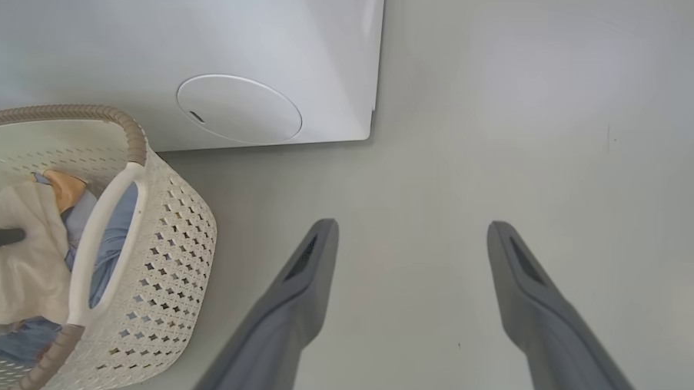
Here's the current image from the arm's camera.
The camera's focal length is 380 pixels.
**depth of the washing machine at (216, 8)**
The camera depth at the washing machine at (216, 8) is 24.3 centimetres.

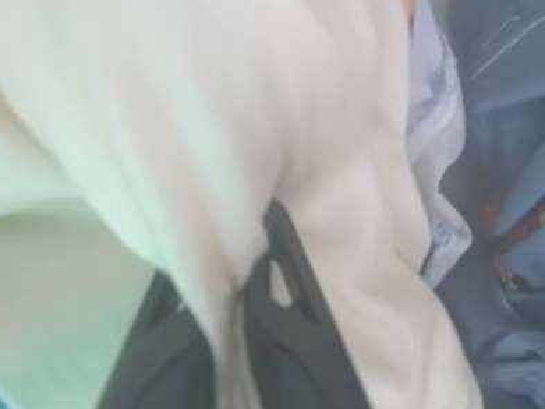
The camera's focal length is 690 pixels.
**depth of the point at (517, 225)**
The camera depth at the point at (517, 225) is 13.9 centimetres.

